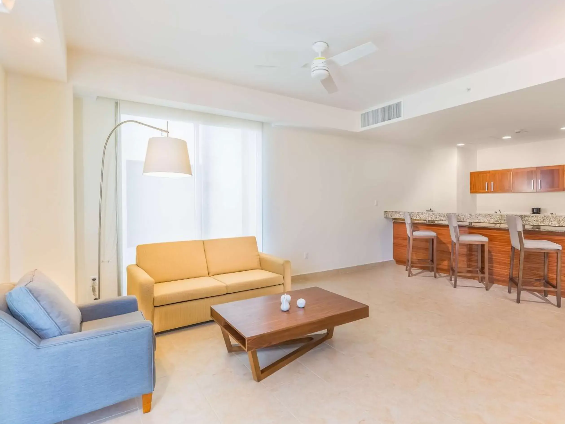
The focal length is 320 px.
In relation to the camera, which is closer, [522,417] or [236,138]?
[522,417]

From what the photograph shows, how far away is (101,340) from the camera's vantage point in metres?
1.94

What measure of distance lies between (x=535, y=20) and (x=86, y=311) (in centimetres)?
443

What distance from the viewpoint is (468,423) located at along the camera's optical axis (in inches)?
72.9

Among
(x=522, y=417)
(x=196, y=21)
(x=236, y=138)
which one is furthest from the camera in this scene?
(x=236, y=138)

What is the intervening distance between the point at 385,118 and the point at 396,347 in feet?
11.5

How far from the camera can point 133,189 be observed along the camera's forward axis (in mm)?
4017

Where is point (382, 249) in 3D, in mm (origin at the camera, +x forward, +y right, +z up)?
(6472, 2070, -771)

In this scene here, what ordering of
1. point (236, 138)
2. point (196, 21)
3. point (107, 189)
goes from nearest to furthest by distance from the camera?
1. point (196, 21)
2. point (107, 189)
3. point (236, 138)

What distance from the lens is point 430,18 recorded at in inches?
103

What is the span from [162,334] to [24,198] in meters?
1.86

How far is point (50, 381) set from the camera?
1821 mm

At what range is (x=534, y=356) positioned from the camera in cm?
261

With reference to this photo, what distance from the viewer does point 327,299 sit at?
2986 mm

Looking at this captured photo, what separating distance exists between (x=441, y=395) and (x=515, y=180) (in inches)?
241

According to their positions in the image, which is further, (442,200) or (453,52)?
(442,200)

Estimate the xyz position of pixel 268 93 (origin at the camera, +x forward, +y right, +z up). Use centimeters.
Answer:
(455, -20, 170)

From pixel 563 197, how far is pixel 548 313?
147 inches

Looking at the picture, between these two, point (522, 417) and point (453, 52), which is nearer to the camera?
point (522, 417)

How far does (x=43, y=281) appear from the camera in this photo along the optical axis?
7.20 feet

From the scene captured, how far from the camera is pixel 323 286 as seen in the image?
4973 mm

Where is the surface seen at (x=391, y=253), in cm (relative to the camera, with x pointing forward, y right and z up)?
(662, 230, -87)

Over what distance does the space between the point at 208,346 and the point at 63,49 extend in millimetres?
2909
